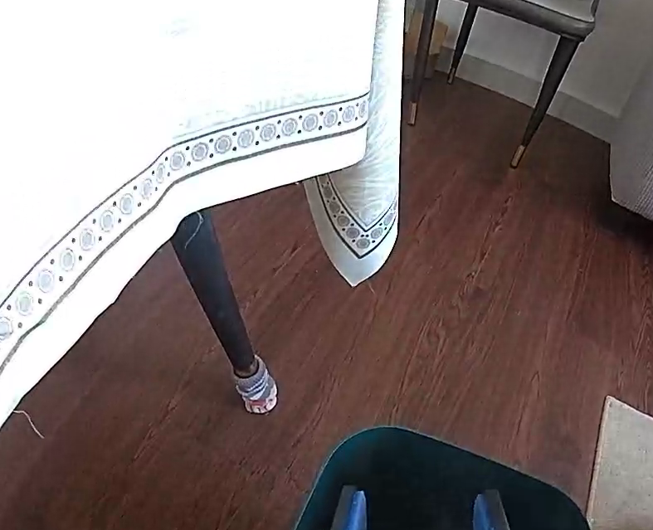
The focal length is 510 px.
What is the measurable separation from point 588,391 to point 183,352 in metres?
0.66

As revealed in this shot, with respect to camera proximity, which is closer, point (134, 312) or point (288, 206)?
point (134, 312)

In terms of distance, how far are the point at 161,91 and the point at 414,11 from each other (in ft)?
5.39

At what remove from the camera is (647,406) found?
74.0 centimetres

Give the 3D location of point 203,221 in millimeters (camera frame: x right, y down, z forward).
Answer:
(-109, -41, 443)

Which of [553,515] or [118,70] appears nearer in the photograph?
[118,70]

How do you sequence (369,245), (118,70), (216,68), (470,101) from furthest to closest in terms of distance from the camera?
(470,101)
(369,245)
(216,68)
(118,70)

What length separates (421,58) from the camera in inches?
48.28

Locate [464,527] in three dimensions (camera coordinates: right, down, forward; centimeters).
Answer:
(12.9, 25.3, 43.3)

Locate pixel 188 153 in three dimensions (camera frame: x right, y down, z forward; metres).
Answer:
(-0.074, -0.061, 0.261)

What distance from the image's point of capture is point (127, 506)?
1.867 feet

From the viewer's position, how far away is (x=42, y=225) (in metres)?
0.18

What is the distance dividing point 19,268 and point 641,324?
3.419 ft

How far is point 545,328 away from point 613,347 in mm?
145

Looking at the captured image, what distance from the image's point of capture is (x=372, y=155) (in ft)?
1.26

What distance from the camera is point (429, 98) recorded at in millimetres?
1480

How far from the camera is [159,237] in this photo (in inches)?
10.31

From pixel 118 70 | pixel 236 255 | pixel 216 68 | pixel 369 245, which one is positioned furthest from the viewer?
pixel 236 255

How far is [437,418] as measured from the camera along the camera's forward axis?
2.289 ft

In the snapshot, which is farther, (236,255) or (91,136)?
(236,255)

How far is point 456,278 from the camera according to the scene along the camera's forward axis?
2.997 ft

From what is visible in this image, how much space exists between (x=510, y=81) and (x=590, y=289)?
921 mm

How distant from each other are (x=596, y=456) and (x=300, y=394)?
18.40 inches
